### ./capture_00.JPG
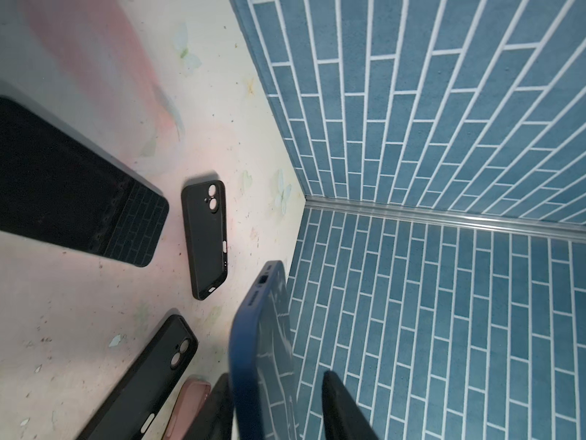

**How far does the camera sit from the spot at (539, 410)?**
~57.8 cm.

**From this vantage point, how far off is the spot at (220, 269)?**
~37.4 cm.

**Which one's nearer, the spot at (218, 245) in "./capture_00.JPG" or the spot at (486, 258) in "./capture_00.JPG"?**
The spot at (218, 245) in "./capture_00.JPG".

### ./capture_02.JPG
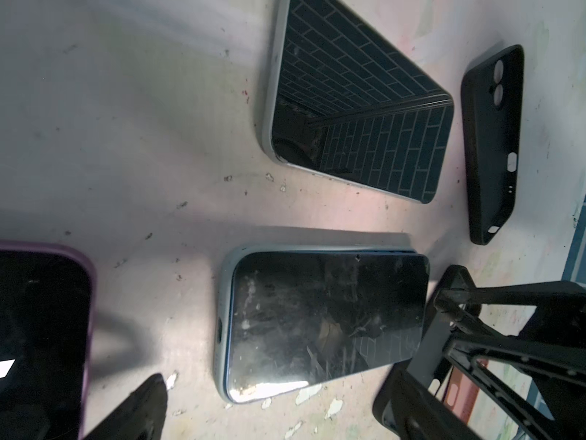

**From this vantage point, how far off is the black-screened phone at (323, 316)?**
~13.2 cm.

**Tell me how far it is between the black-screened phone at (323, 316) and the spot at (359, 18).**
~13.9 cm.

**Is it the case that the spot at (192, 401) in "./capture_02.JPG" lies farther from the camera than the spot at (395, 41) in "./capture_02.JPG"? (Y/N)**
N.

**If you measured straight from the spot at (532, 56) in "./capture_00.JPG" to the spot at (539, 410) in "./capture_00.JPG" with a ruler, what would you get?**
~69.9 cm.

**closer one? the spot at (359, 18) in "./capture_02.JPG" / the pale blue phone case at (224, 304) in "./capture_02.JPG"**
The pale blue phone case at (224, 304) in "./capture_02.JPG".

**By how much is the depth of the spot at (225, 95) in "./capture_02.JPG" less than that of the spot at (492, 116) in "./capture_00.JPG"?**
34.1 cm.

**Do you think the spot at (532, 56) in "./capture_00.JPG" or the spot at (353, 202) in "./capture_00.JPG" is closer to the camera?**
The spot at (532, 56) in "./capture_00.JPG".

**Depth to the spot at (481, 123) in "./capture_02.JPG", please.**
~22.5 cm.

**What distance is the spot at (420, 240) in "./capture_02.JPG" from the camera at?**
~20.6 cm.

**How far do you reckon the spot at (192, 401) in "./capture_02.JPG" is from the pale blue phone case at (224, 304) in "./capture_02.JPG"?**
~5.0 cm.

